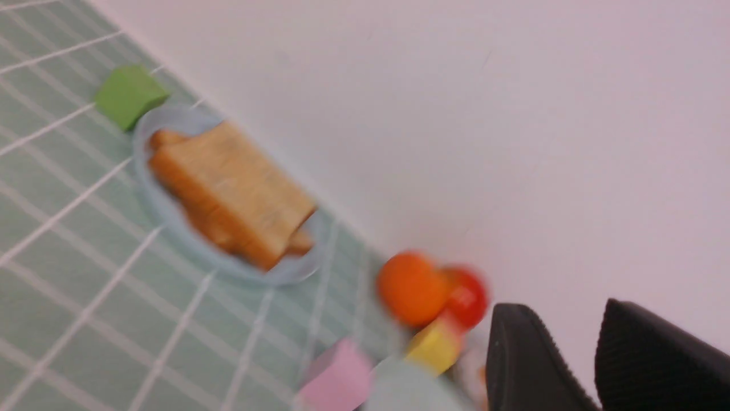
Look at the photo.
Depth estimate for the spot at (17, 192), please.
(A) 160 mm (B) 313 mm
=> B
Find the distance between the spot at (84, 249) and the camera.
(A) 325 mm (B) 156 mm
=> A
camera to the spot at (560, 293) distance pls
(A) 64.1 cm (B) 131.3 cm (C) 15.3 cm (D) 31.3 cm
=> A
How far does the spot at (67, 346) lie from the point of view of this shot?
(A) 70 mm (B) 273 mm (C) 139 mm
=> B
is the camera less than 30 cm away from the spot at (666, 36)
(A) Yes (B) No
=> B
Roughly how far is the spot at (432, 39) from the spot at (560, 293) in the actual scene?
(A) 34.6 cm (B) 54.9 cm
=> A
